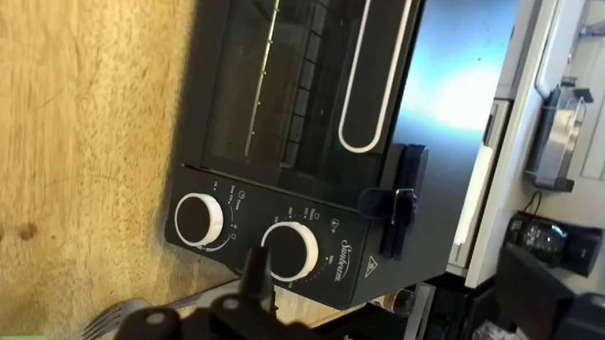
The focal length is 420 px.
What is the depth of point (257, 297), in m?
0.124
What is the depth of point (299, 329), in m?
0.096
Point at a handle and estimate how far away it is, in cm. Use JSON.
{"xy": [385, 16], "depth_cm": 23.9}
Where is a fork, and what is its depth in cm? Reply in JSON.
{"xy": [105, 323], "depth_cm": 37.9}
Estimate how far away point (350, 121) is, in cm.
24.7
